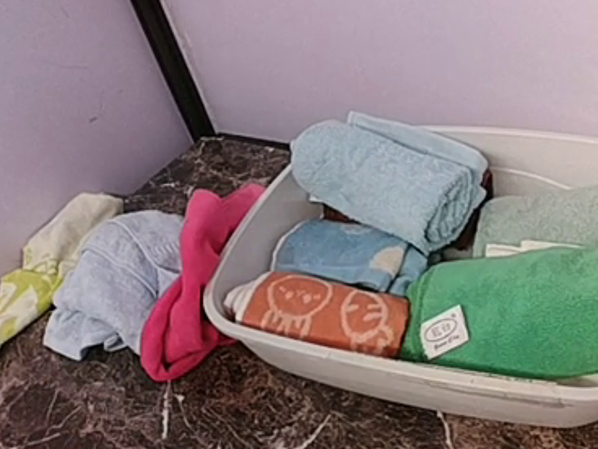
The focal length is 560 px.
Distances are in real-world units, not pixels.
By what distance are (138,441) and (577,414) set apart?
35.0 centimetres

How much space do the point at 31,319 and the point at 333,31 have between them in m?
0.489

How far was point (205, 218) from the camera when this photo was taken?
1.517 ft

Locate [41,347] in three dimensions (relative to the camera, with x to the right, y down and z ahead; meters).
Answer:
(-0.297, 0.133, 0.583)

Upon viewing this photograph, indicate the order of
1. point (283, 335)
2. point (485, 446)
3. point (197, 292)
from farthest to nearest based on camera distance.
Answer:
point (197, 292)
point (283, 335)
point (485, 446)

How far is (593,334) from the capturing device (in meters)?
0.300

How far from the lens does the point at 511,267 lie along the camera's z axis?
359 millimetres

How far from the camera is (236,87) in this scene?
31.13 inches

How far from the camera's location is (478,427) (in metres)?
0.363

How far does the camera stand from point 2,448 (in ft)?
1.570

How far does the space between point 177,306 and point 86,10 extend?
50.2 cm

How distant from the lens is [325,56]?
637 millimetres

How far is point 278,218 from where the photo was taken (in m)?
0.531

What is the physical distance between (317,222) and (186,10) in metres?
0.419

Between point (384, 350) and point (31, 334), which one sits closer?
point (384, 350)

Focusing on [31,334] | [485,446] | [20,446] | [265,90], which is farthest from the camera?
[265,90]

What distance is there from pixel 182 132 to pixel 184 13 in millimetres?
209

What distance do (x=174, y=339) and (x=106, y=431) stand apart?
0.378ft

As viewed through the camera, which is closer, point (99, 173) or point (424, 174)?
point (424, 174)

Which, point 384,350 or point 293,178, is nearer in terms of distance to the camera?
point 384,350

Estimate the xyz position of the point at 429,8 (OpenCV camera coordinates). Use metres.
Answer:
(0.123, -0.211, 0.504)

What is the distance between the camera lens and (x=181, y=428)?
0.439 m

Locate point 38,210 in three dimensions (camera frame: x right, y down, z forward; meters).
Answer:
(-0.371, -0.026, 0.736)
